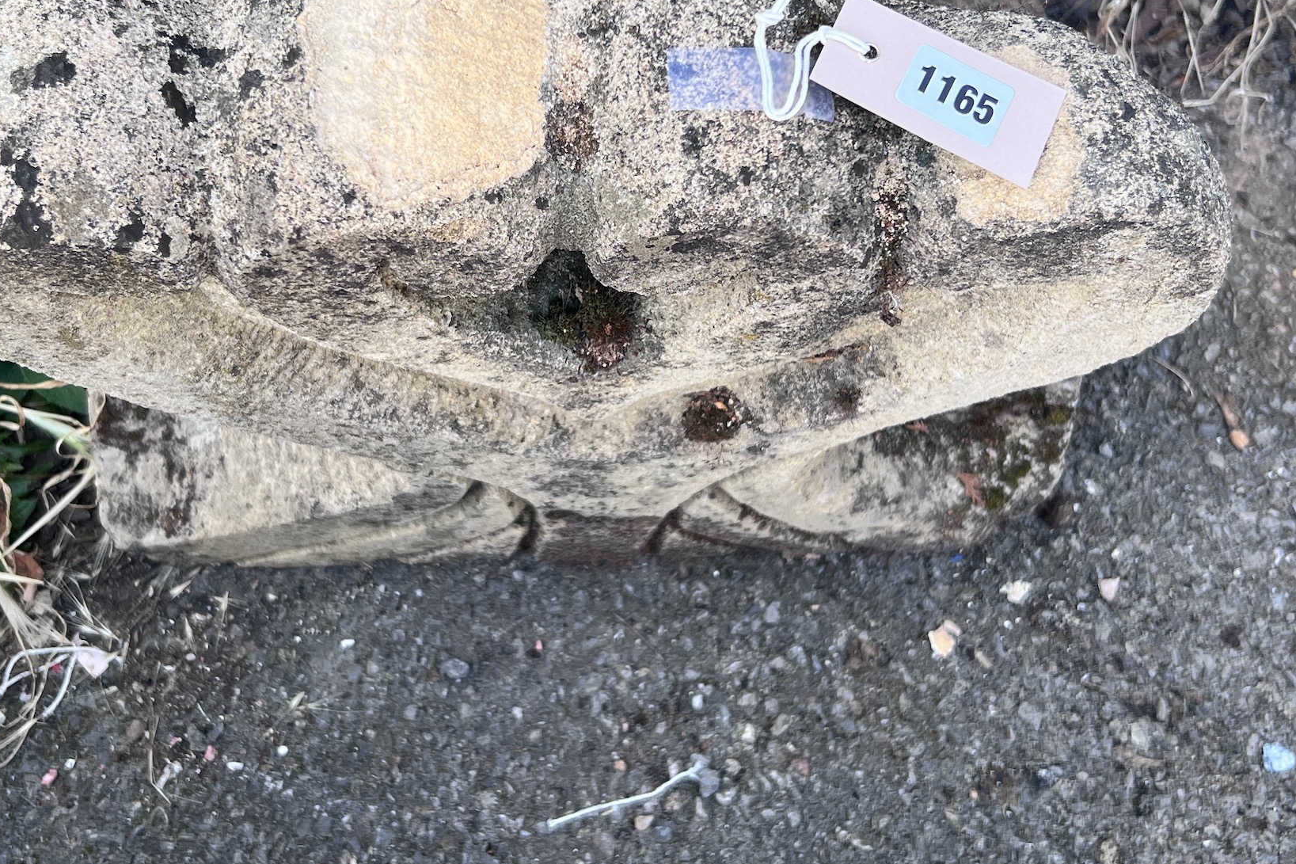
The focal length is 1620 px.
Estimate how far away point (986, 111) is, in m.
0.565
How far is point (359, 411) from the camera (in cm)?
71.1
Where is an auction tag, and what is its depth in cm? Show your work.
Location: (942, 90)
Endpoints: (825, 44), (1044, 139)
Size in pixels = sqrt((1044 - 825)**2 + (139 - 44)**2) = 239 px
Physical size ~ 8.4 cm
Distance = focal length * physical size / size in pixels = 1620 * 8.4 / 239 = 56.9 cm
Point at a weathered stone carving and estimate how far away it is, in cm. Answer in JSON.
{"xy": [532, 253], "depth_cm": 57.3}
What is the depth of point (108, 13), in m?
0.584
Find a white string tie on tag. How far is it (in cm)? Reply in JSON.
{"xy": [798, 51], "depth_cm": 56.3}
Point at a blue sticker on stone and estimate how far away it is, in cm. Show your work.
Location: (736, 81)
Endpoints: (670, 75), (829, 95)
Size in pixels = sqrt((829 - 670)**2 + (95 - 75)**2) = 160 px
Physical size ~ 5.6 cm
Distance = focal length * physical size / size in pixels = 1620 * 5.6 / 160 = 56.7 cm
